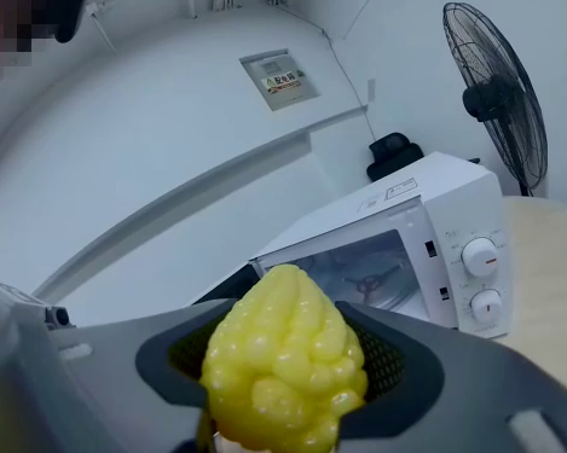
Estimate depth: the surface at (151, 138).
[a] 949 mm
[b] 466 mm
a
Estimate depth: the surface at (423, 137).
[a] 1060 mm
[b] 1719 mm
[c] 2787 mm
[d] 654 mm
a
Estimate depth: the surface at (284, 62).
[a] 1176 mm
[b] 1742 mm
a
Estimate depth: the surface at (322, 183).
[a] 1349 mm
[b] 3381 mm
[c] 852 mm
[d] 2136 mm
a
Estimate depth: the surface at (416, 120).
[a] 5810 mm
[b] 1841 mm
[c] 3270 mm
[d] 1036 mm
d
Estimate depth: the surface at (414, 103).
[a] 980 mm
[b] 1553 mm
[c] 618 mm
a
